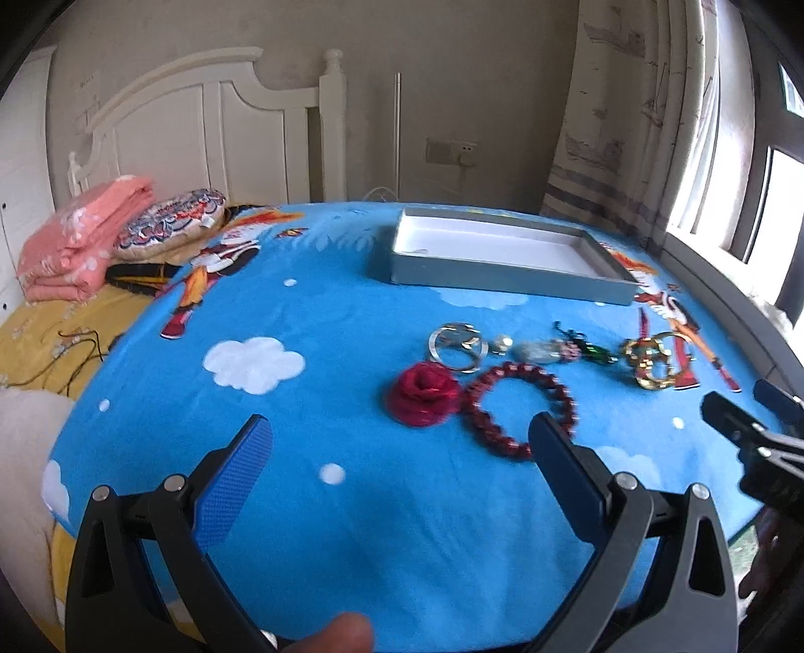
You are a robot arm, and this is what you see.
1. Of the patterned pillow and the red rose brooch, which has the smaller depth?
The red rose brooch is nearer.
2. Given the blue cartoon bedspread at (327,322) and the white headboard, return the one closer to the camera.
That would be the blue cartoon bedspread.
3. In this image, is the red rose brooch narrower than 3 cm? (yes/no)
No
